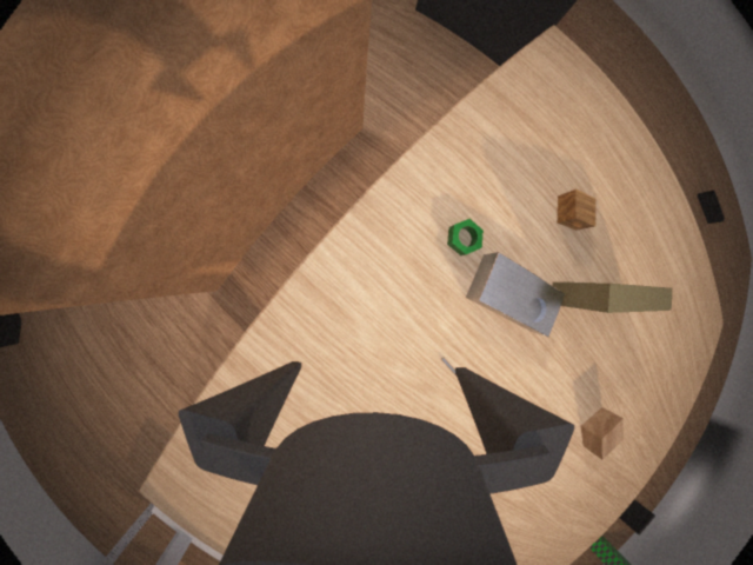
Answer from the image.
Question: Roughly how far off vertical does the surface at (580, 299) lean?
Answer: 0 degrees.

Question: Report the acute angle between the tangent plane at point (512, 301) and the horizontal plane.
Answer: 0 degrees.

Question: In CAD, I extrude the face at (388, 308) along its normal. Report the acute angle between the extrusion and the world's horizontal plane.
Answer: 90 degrees.

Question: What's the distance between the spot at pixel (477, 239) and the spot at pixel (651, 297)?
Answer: 18 cm.

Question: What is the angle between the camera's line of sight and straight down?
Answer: 4 degrees.

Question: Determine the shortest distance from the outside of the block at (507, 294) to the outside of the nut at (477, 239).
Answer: 1 cm.

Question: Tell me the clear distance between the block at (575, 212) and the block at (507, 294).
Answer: 7 cm.

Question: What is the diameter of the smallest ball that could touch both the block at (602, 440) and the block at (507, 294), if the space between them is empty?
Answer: 16 cm.

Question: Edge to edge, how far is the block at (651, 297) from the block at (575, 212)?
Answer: 5 cm.

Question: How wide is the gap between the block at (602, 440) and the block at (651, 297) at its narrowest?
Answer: 13 cm.

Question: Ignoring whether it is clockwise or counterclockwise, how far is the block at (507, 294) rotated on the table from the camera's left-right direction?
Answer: 25 degrees.

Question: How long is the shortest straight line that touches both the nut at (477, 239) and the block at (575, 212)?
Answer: 9 cm.

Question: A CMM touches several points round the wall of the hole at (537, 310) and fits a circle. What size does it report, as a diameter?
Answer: 2 cm.

